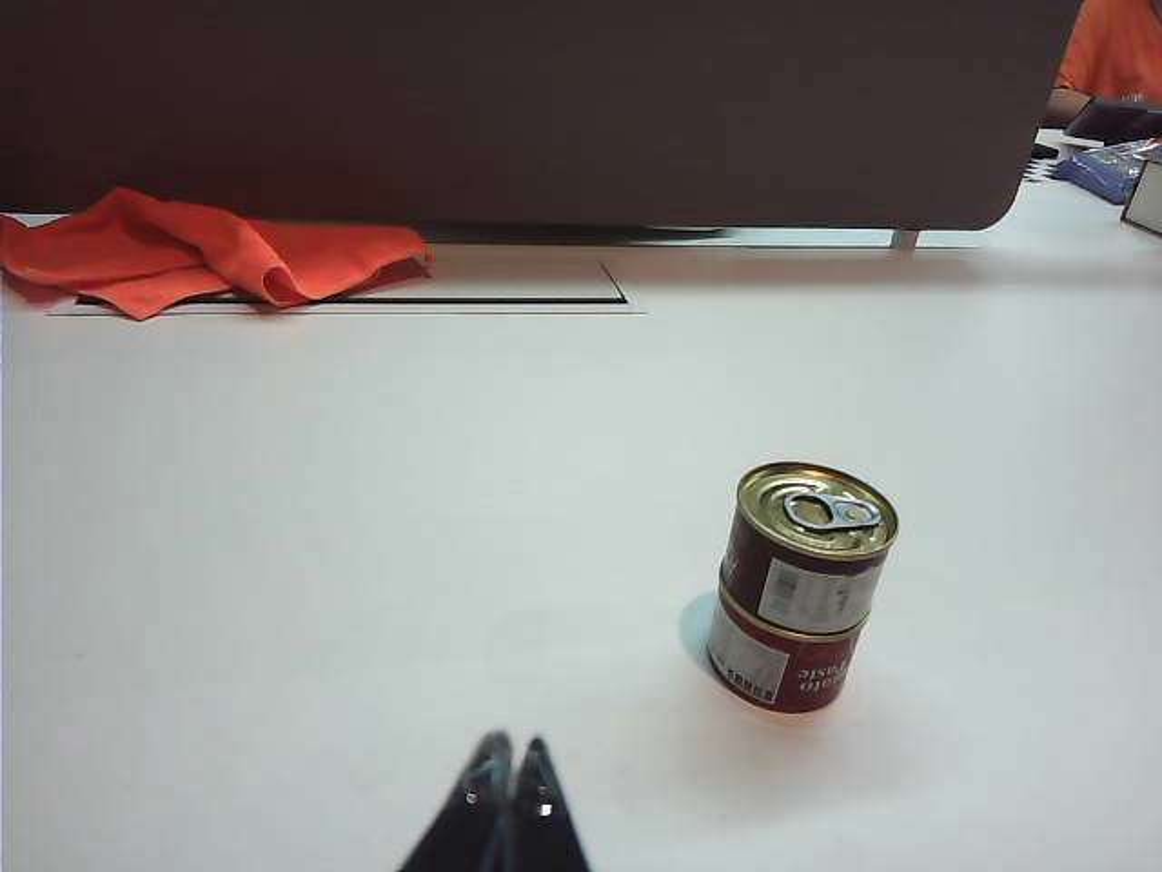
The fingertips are 15 centimetres off the work surface.
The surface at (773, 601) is 5 centimetres above the work surface.
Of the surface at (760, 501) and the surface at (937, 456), the surface at (937, 456) is lower.
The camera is 23 centimetres above the work surface.
